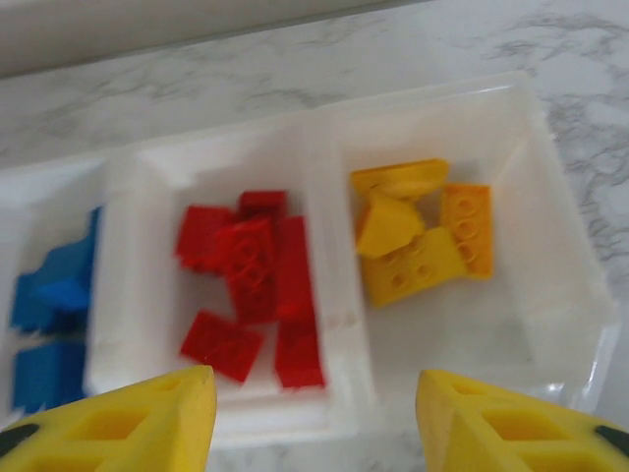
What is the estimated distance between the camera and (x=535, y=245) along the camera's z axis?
0.685 ft

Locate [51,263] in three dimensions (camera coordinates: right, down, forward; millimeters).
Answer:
(-171, 15, 249)

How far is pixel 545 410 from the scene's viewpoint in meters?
0.069

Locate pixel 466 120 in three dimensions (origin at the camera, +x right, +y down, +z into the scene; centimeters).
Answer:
(8.9, -6.9, 22.5)

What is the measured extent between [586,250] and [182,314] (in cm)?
23.4

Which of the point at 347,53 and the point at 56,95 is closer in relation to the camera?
the point at 347,53

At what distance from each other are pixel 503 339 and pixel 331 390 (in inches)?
4.71

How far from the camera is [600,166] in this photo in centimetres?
26.8

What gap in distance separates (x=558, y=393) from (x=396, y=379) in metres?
0.087

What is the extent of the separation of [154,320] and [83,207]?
0.123 meters

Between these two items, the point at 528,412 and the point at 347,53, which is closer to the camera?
the point at 528,412

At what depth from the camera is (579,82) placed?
29.2cm

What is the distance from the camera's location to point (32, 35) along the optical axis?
0.376 metres

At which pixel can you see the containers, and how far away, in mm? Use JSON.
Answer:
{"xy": [339, 306], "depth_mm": 184}

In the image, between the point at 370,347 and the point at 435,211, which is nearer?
the point at 370,347

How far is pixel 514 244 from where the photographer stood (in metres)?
0.241

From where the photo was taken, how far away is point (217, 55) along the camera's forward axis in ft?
1.184

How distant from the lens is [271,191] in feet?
0.917
